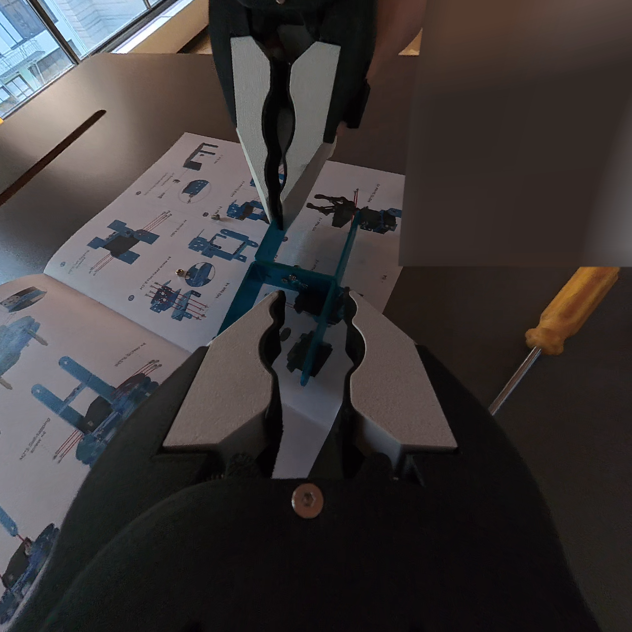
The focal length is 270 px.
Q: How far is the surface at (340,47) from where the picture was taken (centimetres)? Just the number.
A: 13.1
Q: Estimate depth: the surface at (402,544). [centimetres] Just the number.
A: 4.5
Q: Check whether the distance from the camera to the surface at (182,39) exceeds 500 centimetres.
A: nope
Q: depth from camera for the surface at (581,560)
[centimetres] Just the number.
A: 11.4
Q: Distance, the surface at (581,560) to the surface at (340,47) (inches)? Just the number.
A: 10.2
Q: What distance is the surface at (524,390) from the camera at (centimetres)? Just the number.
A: 14.5
